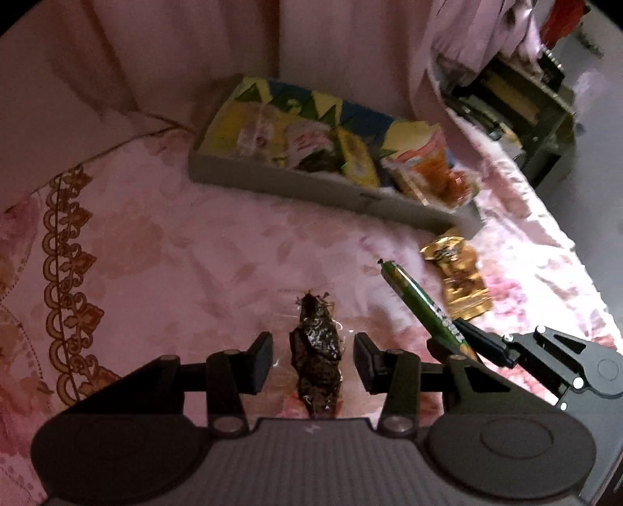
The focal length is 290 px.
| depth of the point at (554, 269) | 37.8cm |
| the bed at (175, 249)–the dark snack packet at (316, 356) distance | 14.3cm |
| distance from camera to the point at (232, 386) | 7.5cm |
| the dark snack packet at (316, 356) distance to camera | 14.6cm |
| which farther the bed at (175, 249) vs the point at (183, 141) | The point at (183, 141) |
